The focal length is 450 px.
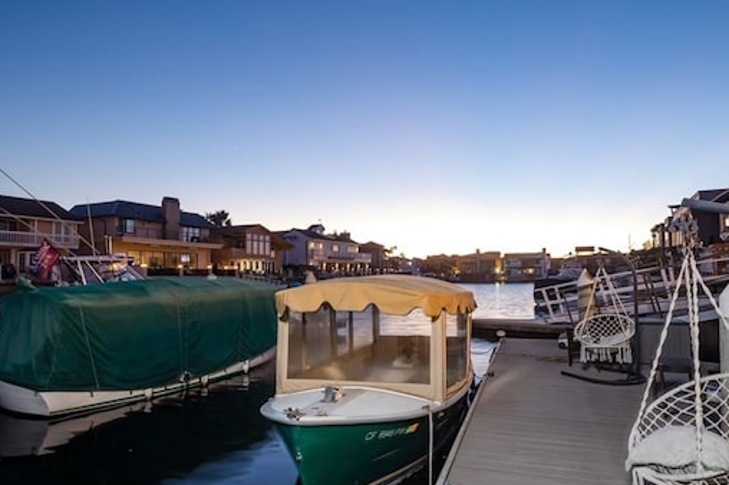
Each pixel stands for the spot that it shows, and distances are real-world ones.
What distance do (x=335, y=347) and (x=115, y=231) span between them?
3973cm

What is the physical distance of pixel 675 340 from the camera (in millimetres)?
12754

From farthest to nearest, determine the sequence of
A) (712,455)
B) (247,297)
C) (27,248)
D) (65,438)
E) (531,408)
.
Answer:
(27,248)
(247,297)
(65,438)
(531,408)
(712,455)

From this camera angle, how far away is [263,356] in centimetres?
1733

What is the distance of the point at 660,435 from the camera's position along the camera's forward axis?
11.8ft

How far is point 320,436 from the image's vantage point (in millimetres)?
5466

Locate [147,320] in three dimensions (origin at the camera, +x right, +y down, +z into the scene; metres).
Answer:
(-5.83, 2.13, 12.62)

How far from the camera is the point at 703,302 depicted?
13096mm

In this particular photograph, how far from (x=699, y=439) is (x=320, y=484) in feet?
13.7

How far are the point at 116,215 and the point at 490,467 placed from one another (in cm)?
4279

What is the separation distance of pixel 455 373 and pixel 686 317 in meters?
8.65

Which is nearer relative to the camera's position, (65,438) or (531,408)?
(531,408)

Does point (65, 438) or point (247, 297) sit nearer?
point (65, 438)

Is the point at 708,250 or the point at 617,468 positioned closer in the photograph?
the point at 617,468

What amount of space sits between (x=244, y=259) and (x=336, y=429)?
4756 centimetres

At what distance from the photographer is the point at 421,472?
7.39 m

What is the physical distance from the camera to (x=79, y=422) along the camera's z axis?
11130 mm

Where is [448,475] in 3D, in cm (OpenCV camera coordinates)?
(102, 281, 532)

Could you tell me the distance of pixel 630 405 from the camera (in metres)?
7.78

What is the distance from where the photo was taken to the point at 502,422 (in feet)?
23.6

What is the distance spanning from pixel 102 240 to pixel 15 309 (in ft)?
109

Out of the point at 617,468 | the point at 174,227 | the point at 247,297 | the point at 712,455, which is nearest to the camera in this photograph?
the point at 712,455

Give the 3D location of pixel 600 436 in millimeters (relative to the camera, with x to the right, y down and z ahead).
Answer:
(3460, 2850, 6321)
